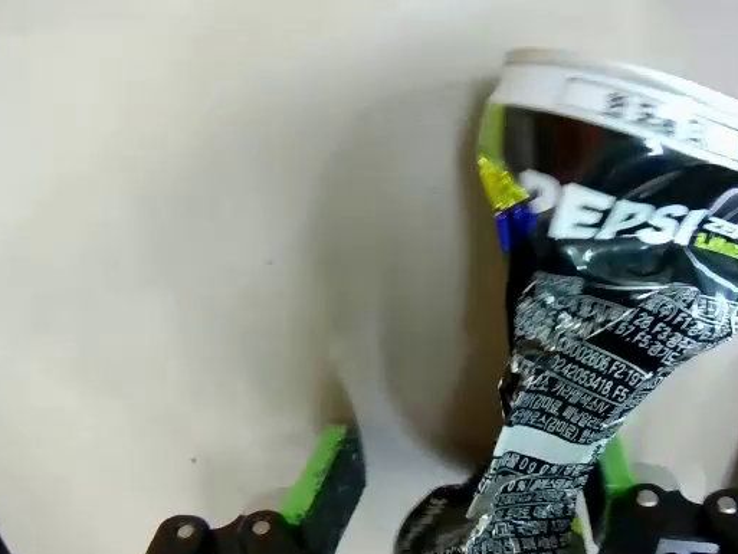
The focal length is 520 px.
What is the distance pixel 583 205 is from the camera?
73 millimetres

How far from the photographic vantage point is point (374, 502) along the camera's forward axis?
0.159m

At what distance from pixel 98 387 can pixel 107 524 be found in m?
0.071

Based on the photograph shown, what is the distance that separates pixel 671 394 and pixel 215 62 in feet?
0.516

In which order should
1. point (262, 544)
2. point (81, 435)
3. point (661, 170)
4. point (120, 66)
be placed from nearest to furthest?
point (661, 170) → point (262, 544) → point (120, 66) → point (81, 435)

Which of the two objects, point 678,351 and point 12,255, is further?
point 12,255

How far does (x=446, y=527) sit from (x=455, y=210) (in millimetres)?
78

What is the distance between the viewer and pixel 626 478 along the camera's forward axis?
0.102m

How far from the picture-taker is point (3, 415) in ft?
0.522

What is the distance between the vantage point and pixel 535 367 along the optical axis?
9.0cm

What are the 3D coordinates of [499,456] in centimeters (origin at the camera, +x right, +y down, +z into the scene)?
(2.8, 3.9, 10.5)

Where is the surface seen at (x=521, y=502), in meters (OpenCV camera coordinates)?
(0.035, 0.052, 0.108)

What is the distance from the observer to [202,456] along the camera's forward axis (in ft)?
0.513

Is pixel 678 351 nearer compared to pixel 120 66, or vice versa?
pixel 678 351

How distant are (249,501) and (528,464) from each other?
102 mm

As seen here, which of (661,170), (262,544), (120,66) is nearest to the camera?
(661,170)

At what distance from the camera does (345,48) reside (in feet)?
0.366

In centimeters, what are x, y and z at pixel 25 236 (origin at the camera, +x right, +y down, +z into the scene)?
(-10.3, -1.3, 13.2)

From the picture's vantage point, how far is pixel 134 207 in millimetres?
128

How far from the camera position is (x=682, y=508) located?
8.8cm

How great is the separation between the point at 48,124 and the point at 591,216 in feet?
0.440

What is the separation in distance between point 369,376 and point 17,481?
161 mm

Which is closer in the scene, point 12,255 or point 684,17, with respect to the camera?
point 684,17
